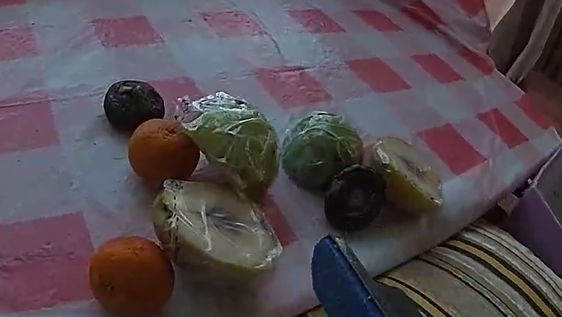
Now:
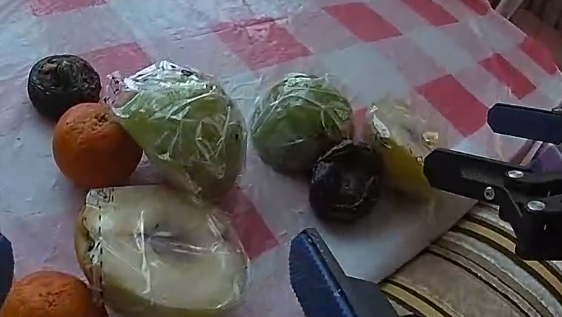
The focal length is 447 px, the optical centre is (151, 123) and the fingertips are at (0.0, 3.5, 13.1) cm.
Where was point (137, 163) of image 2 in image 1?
[196, 167]
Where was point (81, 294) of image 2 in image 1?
[156, 252]
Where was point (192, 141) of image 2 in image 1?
[243, 151]
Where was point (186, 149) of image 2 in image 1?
[238, 156]
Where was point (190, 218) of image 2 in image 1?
[237, 208]
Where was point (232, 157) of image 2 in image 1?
[270, 167]
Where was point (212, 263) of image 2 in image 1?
[253, 238]
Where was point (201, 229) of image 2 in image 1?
[245, 216]
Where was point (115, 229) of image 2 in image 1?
[185, 206]
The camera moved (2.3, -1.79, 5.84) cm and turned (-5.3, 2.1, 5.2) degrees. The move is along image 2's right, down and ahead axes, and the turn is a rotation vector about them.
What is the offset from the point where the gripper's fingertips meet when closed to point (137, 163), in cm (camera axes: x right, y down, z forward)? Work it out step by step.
Match in image 1: (196, 167)
Lens distortion: small
Corrected for the turn = (196, 167) rotated by (5.3, -2.1, -5.2) degrees = (181, 122)
Shift in x = 181 − 137 = 44 px
Pixels from centre = 181 − 151 = 30 px
Depth = (focal length × move right − pixels from centre × move ahead) / shift = (447 × 2.3 − 30 × 5.84) / 44 = (1028.1 − 175.2) / 44 = 852.9 / 44 = 19.4 cm
Right of the camera = (x − centre x) × depth / focal length = (137 − 151) × 19.4 / 447 = -0.6 cm
Down from the camera = (y − centre y) × depth / focal length = (163 − 123) × 19.4 / 447 = 1.7 cm
From the fingertips = (right, down, depth) − fingertips = (-0.6, 1.7, 19.4) − (0.0, 3.5, 13.1) = (-0.6, -1.8, 6.3) cm
If I closed now, would that point be between the fingertips? no
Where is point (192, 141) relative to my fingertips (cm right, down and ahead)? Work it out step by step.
Match in image 1: (243, 151)
Lens distortion: small
Corrected for the turn = (243, 151) rotated by (5.3, -2.1, -5.2) degrees = (226, 102)
Shift in y = 102 − 141 = -39 px
Pixels from centre = 102 − 123 = -21 px
Depth = (focal length × move down − pixels from centre × move ahead) / shift = (447 × (-1.79) − (-21) × 5.84) / (-39) = (-800.13 − (-122.64)) / (-39) = -677.49 / (-39) = 17.4 cm
Right of the camera = (x − centre x) × depth / focal length = (192 − 151) × 17.4 / 447 = 1.6 cm
Down from the camera = (y − centre y) × depth / focal length = (141 − 123) × 17.4 / 447 = 0.7 cm
From the fingertips = (right, down, depth) − fingertips = (1.6, 0.7, 17.4) − (0.0, 3.5, 13.1) = (1.6, -2.8, 4.3) cm
If I closed now, would that point be between the fingertips? no
